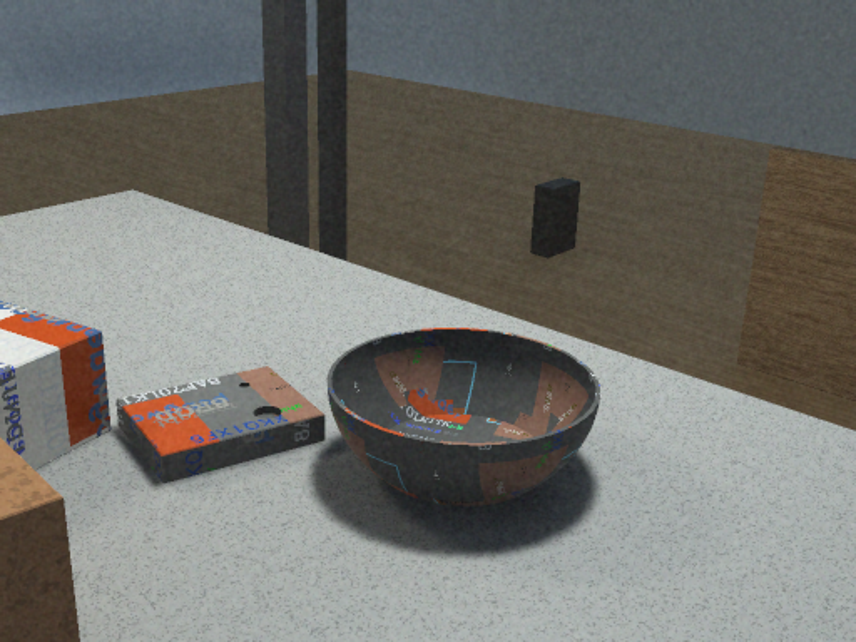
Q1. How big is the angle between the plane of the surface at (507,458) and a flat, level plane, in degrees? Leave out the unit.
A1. 80

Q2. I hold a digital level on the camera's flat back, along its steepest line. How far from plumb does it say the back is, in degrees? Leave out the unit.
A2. 22

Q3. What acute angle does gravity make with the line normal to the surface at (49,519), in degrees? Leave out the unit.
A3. 90

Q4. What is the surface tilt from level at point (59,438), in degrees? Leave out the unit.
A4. 90

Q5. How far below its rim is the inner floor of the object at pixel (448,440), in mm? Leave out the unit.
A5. 32

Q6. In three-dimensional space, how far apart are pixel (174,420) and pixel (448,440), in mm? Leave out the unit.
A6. 108

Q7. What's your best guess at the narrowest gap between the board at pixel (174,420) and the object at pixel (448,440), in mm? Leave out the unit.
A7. 11

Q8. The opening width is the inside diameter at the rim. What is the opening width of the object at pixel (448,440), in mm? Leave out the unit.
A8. 100

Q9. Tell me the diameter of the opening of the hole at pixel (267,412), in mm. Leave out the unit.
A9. 11

